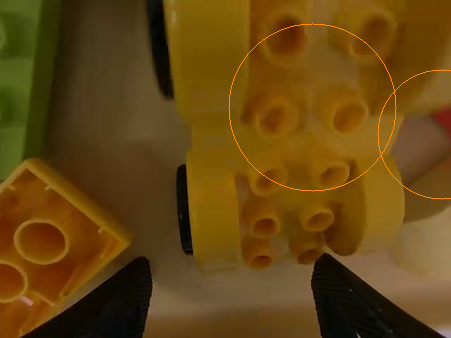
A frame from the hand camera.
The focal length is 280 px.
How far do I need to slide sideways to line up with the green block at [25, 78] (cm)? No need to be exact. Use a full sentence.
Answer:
Taken left-right from the claw, the green block at [25, 78] is located 5 cm left.
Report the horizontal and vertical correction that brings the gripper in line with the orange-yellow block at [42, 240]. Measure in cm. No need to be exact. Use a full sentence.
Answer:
Getting the TCP in line with the orange-yellow block at [42, 240] takes 5 cm left and 2 cm up.
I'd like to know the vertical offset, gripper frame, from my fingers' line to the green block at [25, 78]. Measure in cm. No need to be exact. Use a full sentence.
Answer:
In the gripper frame, the vertical correction needed to align with the green block at [25, 78] is 6 cm up.
